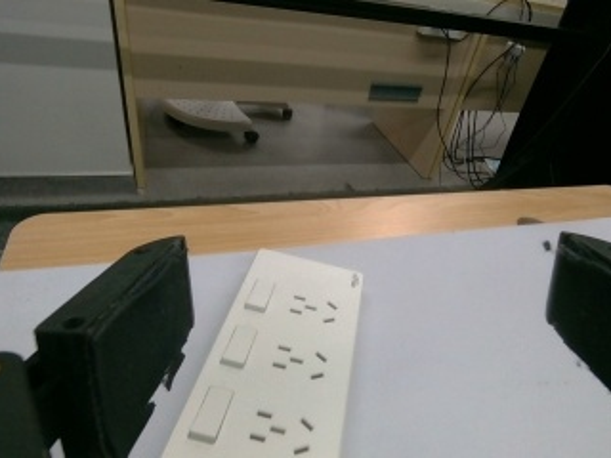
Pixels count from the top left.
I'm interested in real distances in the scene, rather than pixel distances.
Question: What distance is there between pixel x=4, y=60 and pixel x=264, y=416? A rough figure will do.
Answer: Roughly 53 in

Question: I'd like to know the distance between pixel x=568, y=300 and pixel x=249, y=336. A rough figure will do.
Answer: Roughly 8 in

Question: In this picture, how far from the camera is pixel x=442, y=226? A rough figure will do.
Answer: Roughly 19 in

Question: Between pixel x=170, y=189 and pixel x=442, y=226, how far is it? A rough figure will do.
Answer: Roughly 48 in

Question: Need the farther of pixel x=4, y=60 and pixel x=529, y=336 from the camera.
Answer: Pixel x=4, y=60

Question: Looking at this photo, what's the depth of pixel x=249, y=336? A rough figure will do.
Answer: Roughly 10 in

Question: Can you tell how far pixel x=264, y=416 is from the camera? A rough figure will do.
Answer: Roughly 9 in

